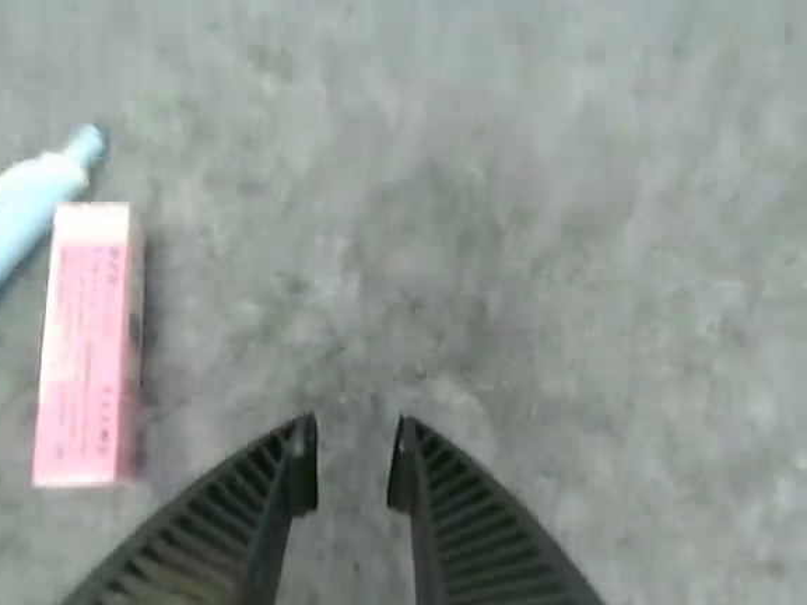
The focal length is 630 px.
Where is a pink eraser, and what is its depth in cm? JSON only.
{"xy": [87, 343], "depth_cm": 12.9}
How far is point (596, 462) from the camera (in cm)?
15.9
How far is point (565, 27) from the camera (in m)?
0.188
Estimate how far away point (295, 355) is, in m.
0.150
